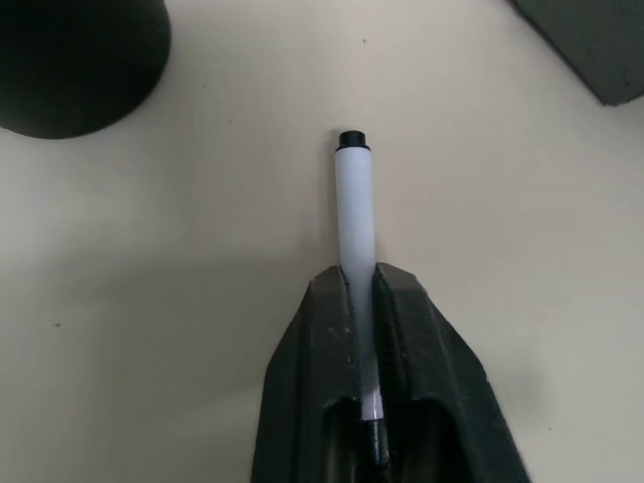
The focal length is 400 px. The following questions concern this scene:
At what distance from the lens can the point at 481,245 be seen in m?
0.106

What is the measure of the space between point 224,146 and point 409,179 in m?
0.051

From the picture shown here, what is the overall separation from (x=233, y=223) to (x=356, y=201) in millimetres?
33

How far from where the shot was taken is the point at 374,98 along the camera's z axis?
0.113m

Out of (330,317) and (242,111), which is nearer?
(330,317)

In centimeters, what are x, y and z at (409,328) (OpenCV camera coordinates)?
(1.5, 1.4, 6.8)

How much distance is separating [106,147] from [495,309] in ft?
0.374

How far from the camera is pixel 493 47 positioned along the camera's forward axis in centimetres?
12.0

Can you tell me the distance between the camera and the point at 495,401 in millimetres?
60

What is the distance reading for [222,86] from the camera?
0.373ft

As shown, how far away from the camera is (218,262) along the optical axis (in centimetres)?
10.3

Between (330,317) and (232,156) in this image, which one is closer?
(330,317)

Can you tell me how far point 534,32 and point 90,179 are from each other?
5.45 inches

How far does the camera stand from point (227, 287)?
0.333 feet

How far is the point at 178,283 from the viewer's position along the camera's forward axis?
0.102 m

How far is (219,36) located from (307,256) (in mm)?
71

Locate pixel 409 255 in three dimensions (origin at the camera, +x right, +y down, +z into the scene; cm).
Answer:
(2.3, 0.3, 10.4)

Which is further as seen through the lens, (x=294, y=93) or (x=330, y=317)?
(x=294, y=93)

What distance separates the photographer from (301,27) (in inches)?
4.61

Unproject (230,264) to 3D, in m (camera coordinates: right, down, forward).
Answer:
(-0.023, 0.005, 0.103)
